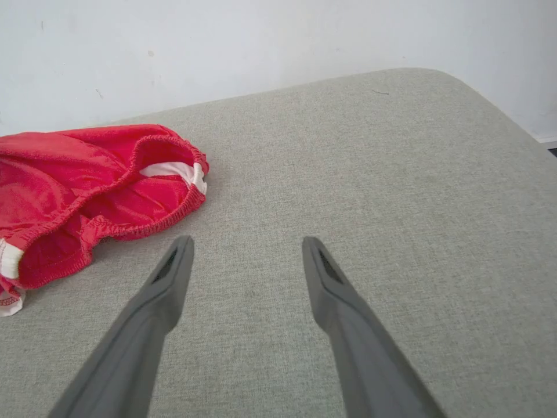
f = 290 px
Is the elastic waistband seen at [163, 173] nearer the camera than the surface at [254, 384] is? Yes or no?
no
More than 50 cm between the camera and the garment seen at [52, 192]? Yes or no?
no
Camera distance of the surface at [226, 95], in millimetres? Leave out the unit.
534
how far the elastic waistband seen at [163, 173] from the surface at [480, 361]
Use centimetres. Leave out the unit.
26
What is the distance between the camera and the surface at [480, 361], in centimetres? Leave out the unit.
16
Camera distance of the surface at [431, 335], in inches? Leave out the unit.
7
